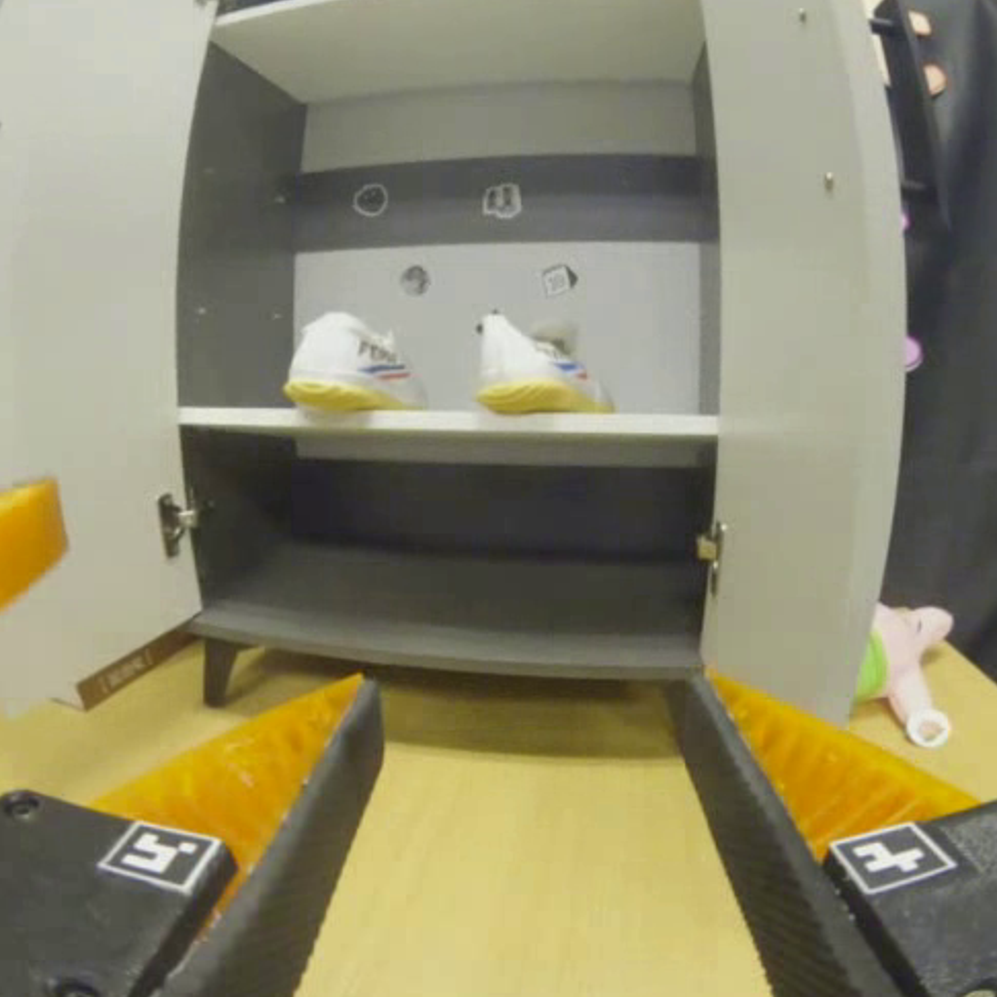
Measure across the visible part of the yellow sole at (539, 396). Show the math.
Physical size ≈ 8.0 cm
Edge pixels: (476, 396), (585, 396)
Apparent size = 585 − 476 = 109 px
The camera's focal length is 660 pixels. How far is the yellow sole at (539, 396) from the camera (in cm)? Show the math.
Distance = focal length × physical size / apparent size = 660 × 8.0 / 109 = 48.4 cm
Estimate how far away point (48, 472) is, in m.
0.374
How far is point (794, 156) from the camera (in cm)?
27.0
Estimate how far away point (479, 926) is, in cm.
30.4
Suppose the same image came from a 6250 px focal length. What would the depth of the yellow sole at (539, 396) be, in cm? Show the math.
Distance = focal length × physical size / apparent size = 6250 × 8.0 / 109 = 458.7 cm
